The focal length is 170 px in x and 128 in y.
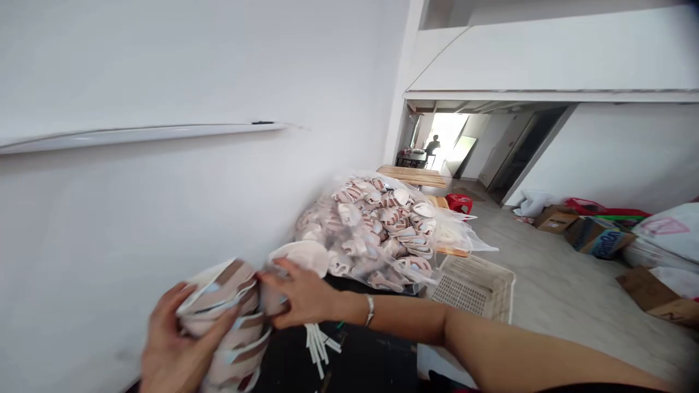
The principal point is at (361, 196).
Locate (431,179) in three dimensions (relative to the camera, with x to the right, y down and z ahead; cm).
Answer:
(79.5, -25.7, 194.5)

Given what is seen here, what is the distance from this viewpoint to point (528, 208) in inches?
111.83

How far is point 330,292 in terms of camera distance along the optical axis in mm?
304

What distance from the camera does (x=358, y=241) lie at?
0.608 meters

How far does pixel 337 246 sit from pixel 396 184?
538 mm

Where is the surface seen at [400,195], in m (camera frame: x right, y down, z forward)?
(0.220, -0.007, 0.966)

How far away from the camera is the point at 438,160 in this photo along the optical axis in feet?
24.884

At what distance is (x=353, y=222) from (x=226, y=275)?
17.30 inches

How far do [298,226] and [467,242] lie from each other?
0.804 meters

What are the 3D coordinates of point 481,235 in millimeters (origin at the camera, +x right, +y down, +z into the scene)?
(1817, 789, 2609)

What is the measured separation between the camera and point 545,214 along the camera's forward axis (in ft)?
8.532

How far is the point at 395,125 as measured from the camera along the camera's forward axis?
2.229 meters

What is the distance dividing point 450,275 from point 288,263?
5.487 feet

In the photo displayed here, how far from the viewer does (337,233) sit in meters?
0.679

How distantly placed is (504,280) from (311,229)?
64.39 inches

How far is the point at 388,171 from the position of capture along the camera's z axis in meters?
2.209

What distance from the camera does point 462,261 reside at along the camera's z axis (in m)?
1.500
